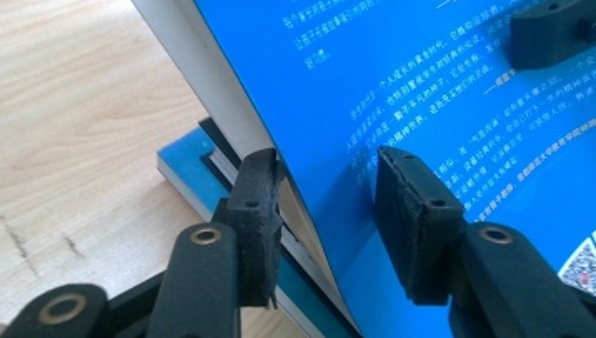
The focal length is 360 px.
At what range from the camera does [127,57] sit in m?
0.274

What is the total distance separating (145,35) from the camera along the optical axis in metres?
0.289

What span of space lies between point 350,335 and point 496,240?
0.147m

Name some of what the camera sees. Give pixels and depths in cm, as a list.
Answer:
- cover (451,57): 15.4 cm

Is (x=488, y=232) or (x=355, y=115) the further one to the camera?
(x=355, y=115)

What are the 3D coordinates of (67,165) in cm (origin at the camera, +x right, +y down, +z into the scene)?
(-14.7, -0.2, 22.6)

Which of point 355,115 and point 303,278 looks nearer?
point 355,115

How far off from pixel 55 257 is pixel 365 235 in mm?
184

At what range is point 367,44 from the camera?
0.137 m

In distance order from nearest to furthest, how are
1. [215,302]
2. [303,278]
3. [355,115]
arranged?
1. [215,302]
2. [355,115]
3. [303,278]

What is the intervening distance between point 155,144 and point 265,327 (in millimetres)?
141

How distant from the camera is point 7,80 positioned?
0.239 metres

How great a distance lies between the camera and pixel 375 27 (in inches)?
5.43

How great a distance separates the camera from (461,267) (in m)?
0.070

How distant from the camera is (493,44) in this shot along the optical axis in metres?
0.160

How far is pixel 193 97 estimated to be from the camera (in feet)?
0.900

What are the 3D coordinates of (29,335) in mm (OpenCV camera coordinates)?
(-38, 23, 50)
